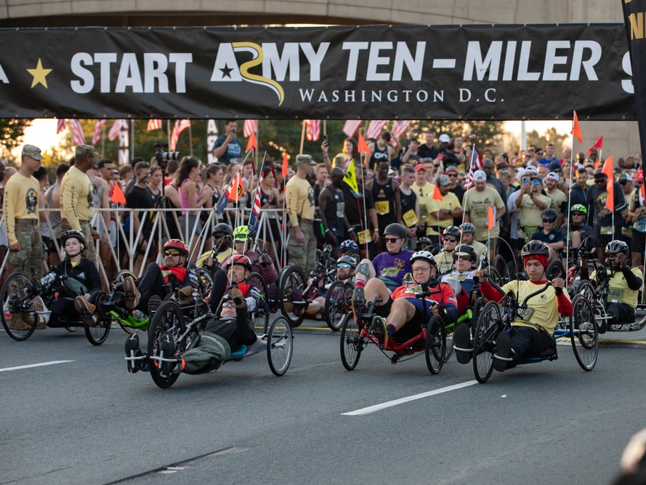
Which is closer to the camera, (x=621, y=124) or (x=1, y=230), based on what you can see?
(x=1, y=230)

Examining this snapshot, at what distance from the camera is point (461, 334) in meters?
9.73

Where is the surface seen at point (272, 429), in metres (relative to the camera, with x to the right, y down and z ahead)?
(-0.40, 1.50, 7.58)

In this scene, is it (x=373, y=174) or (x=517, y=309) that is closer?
(x=517, y=309)

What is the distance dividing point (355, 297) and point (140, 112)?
597cm

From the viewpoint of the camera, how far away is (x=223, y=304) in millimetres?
10360

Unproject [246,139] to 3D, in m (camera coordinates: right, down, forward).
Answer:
(-3.57, -4.79, 44.01)

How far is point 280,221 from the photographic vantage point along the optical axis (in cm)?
1689

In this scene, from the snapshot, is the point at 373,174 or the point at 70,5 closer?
the point at 373,174

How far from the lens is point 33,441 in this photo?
23.5 ft

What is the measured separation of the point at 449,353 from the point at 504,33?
568 centimetres

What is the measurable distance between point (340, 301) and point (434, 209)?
13.9 ft

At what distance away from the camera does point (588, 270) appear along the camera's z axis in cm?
1358

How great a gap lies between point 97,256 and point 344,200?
4.48m

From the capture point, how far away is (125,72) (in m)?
14.6

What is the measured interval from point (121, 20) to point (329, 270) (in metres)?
16.0

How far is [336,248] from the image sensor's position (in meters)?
16.3

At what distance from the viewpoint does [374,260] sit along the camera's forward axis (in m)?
12.4

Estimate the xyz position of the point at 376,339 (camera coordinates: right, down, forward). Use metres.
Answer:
(0.58, 1.07, 10.32)

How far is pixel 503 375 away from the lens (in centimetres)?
1046

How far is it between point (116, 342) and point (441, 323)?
4.70 metres

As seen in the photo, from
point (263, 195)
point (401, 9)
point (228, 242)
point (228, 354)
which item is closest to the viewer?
point (228, 354)

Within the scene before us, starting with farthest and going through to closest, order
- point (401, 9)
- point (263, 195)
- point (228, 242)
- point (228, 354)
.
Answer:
point (401, 9) → point (263, 195) → point (228, 242) → point (228, 354)
